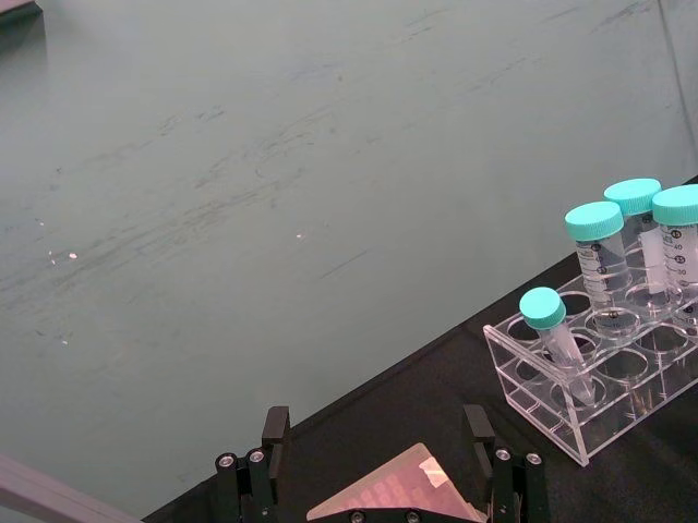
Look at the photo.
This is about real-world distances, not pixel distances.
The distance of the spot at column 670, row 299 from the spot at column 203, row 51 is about 26 inches.
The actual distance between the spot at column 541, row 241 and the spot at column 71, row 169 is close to 35 inches.
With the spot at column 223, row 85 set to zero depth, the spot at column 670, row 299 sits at -14 inches.
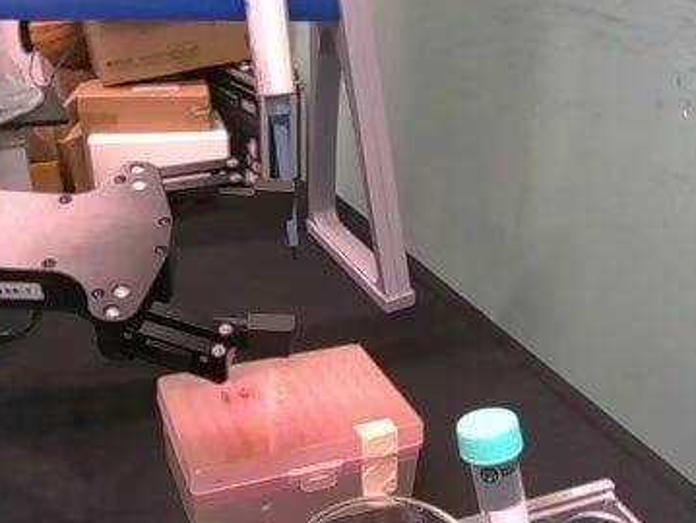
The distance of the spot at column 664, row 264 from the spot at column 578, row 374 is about 9 inches.
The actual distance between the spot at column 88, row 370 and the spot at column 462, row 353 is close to 10 inches.
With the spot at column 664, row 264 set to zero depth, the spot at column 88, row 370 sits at -16 inches.
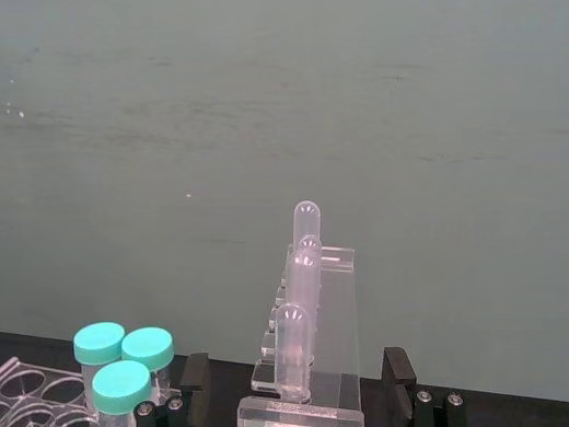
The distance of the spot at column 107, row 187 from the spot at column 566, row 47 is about 31 inches.
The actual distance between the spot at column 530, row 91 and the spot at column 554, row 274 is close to 13 inches.
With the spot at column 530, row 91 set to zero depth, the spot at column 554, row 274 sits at 4 inches.
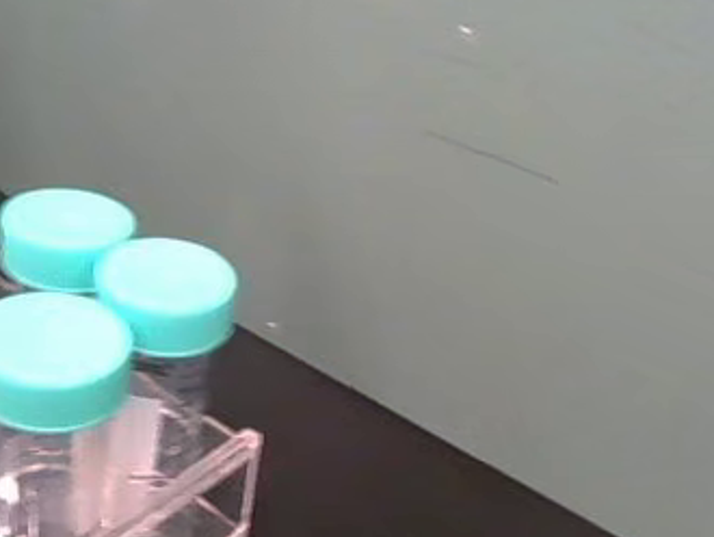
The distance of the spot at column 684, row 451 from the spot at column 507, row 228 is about 10 inches.
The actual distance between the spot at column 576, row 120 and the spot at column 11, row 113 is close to 27 inches.
